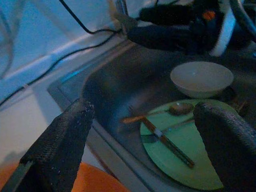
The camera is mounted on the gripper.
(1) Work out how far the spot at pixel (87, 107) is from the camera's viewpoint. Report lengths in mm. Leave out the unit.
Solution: 92
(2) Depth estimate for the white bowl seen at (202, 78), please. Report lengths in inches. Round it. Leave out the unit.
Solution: 17
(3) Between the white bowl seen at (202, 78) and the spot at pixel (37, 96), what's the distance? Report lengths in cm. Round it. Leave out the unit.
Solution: 41
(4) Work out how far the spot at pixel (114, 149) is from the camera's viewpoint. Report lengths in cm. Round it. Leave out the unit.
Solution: 21
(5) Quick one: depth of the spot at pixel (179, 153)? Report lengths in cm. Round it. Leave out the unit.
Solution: 33
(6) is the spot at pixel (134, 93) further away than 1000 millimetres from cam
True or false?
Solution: false
